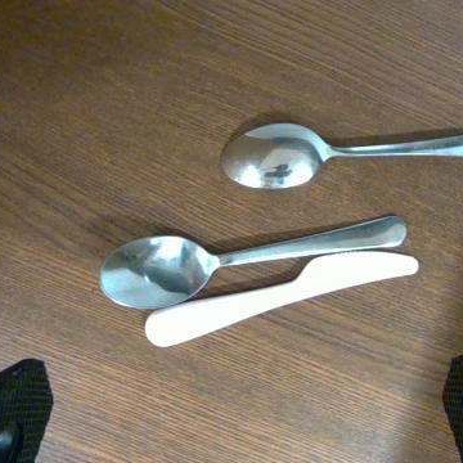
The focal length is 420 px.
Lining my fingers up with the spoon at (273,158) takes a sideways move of 0.014 m right.
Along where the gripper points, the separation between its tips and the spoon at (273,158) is 0.188 m.
